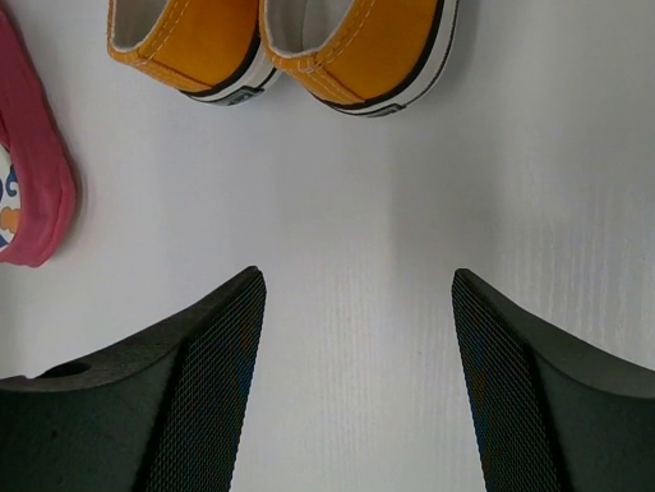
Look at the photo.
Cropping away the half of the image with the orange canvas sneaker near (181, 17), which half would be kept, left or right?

Right

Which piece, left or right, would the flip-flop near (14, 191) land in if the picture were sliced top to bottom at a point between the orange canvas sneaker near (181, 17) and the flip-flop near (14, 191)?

Left

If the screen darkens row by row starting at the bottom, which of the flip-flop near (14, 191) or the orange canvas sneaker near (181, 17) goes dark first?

The flip-flop

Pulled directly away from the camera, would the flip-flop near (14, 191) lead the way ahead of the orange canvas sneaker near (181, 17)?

Yes

